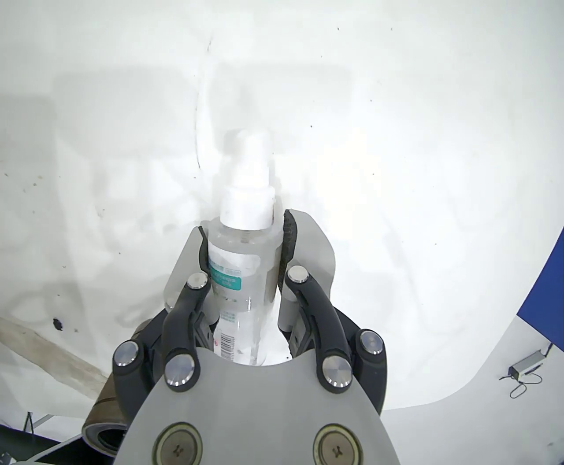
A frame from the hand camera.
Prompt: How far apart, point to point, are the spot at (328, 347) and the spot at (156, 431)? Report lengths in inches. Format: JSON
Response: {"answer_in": 1.9}

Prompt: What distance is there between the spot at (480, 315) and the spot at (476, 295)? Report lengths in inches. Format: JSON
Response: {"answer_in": 1.2}

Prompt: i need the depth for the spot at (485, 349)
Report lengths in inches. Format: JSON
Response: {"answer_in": 8.1}

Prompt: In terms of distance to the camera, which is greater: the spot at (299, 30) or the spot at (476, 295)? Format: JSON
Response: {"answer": "spot at (476, 295)"}

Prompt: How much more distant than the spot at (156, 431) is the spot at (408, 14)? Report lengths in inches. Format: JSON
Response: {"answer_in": 1.8}

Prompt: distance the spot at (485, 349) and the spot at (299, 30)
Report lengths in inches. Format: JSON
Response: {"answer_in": 13.2}

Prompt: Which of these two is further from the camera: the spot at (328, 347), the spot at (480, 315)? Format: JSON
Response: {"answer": "spot at (480, 315)"}

